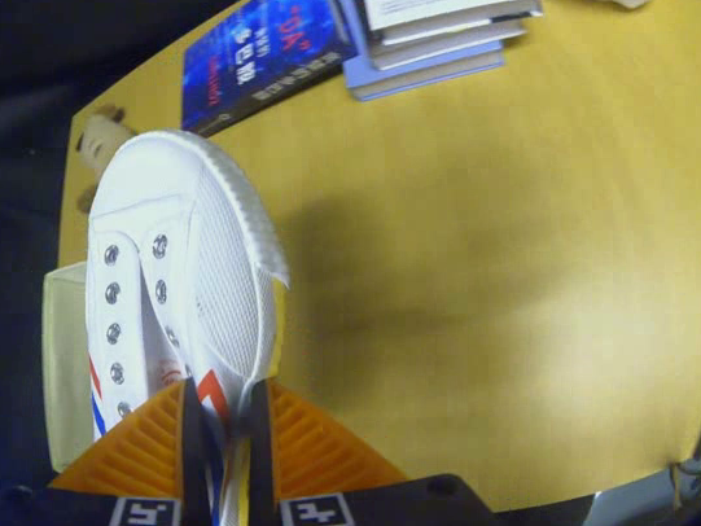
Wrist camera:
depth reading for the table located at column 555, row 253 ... 34.0 cm
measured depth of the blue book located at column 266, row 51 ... 43.3 cm
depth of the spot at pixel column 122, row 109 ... 66.4 cm
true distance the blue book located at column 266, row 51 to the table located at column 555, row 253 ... 39.6 cm
